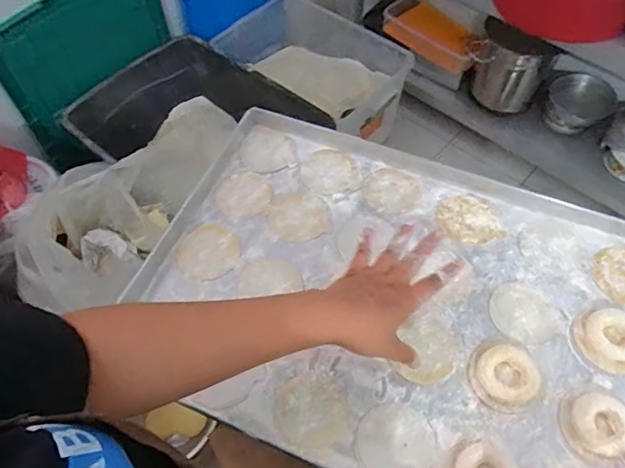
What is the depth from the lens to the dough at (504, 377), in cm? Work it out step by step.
Edge pixels: (468, 377), (541, 377)
Physical span across the line of sight ~ 7.8 cm
Apparent span = 541 - 468 = 73 px
Focal length ~ 510 px
Depth = focal length * physical span / apparent span = 510 * 7.8 / 73 = 54.5 cm
